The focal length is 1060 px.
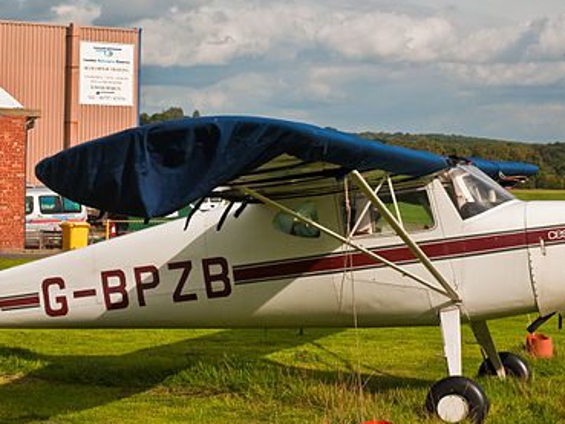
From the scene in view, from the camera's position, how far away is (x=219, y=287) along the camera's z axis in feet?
33.8

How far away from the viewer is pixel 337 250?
1009 cm

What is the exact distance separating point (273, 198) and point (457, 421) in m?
2.66

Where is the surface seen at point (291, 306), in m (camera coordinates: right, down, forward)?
(0.09, 0.92, 10.21)

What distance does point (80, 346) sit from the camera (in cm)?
1421

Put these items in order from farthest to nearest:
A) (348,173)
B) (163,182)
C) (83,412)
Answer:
(83,412)
(348,173)
(163,182)

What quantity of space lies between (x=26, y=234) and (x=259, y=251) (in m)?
24.0

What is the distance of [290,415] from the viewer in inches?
394

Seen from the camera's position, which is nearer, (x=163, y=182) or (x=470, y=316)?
(x=163, y=182)

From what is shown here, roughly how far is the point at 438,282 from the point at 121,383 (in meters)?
3.88

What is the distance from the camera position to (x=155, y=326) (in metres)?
10.6

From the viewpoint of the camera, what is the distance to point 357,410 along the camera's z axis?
355 inches

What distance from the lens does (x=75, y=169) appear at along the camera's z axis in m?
7.30

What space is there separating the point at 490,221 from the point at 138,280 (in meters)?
3.45

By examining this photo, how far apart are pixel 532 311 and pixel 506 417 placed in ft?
3.41

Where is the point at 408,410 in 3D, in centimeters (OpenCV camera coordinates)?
(115, 182, 973)

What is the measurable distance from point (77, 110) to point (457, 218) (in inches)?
1523

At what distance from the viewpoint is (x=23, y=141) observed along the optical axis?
31318mm

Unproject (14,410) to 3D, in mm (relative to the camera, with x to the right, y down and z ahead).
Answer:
(-2576, 1914, 10092)

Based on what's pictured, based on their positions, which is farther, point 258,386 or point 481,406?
point 258,386

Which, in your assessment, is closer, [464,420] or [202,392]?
[464,420]

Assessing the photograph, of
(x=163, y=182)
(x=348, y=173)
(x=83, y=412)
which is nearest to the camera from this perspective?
(x=163, y=182)

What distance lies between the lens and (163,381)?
1159 cm
